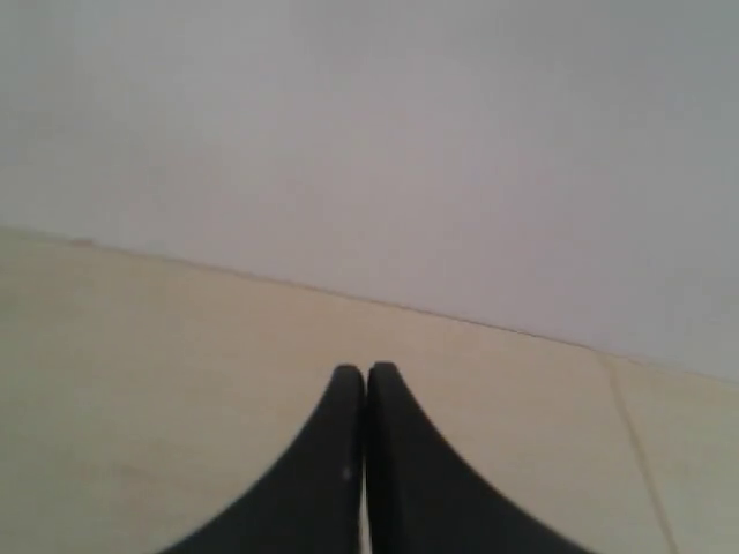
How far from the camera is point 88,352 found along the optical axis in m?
0.521

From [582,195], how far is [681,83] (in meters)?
0.122

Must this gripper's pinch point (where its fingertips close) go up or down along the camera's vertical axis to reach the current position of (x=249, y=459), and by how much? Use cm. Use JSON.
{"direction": "down", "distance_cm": 14.3}

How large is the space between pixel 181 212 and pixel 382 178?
20.9 centimetres

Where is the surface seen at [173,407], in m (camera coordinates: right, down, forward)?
(-0.170, 0.135, 0.503)

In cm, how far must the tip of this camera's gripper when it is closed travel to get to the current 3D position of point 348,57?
38.8

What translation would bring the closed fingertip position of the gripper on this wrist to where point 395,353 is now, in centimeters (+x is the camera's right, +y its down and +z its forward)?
(3.0, 7.6, 49.3)

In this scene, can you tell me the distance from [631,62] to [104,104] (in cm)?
43.8

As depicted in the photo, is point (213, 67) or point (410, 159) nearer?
point (213, 67)

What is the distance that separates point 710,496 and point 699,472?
0.087 ft

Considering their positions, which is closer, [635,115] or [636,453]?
[635,115]

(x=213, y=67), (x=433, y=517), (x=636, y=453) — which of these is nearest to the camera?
(x=433, y=517)

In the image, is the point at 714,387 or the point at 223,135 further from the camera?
the point at 714,387

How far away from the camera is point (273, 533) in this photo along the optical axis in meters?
0.061

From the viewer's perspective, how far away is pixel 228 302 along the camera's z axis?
1.984 feet

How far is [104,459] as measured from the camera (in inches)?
17.93

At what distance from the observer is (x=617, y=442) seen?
605mm

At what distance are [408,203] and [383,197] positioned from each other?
0.025 metres

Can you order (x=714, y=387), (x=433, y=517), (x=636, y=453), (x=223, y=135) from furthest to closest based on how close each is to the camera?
(x=714, y=387) > (x=636, y=453) > (x=223, y=135) > (x=433, y=517)

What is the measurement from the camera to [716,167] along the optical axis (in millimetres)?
507

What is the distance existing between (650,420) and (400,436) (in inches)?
25.68

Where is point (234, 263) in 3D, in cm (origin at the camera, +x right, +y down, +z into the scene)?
(-14.6, 1.1, 62.5)

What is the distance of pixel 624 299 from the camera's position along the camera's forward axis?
2.043 feet

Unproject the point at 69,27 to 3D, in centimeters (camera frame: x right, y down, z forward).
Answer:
(-23.4, -17.9, 45.2)

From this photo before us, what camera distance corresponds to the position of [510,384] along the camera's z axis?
625 mm

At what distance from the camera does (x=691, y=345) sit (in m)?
0.667

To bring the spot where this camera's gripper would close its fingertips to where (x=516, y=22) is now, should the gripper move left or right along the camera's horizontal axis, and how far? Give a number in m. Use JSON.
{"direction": "right", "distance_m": 0.113}
